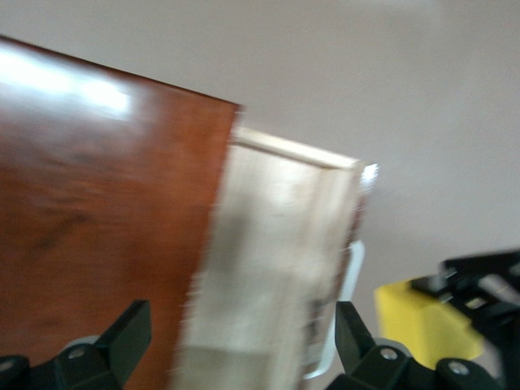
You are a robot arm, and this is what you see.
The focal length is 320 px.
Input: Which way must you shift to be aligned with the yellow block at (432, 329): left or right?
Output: right
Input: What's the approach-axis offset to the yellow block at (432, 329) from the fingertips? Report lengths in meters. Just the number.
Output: 0.071
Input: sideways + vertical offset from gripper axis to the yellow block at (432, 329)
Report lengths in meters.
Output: right 0.140; down 0.044
